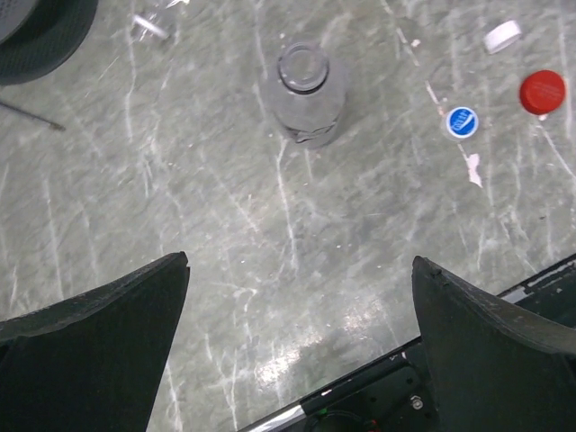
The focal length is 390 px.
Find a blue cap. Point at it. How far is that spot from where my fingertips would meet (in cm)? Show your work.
Where the fingertips would meet: pixel (299, 264), depth ~ 14.9 cm
Blue cap: pixel (463, 117), depth ~ 35.8 cm
Ahead = object depth - fingertip depth = 35.8 - 14.9 = 20.9 cm
Right of the fingertips ~ 14.3 cm
Down from the fingertips ~ -11.1 cm
Total distance = sqrt(ahead**2 + right**2 + down**2) = sqrt(20.9**2 + 14.3**2 + (-11.1)**2) = 27.6 cm
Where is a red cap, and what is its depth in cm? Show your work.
Position in the image: (542, 89)
Edge pixels: (521, 101), (563, 82)
Span in pixels = sqrt((563 - 521)**2 + (101 - 82)**2) = 46 px
Actual span ~ 4.1 cm
Depth = focal length * actual span / span in pixels = 390 * 4.1 / 46 = 34.8 cm
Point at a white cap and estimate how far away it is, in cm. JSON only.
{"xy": [505, 33], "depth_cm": 34.0}
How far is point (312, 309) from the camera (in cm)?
38.3
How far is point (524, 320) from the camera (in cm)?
8.6
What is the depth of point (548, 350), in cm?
6.5
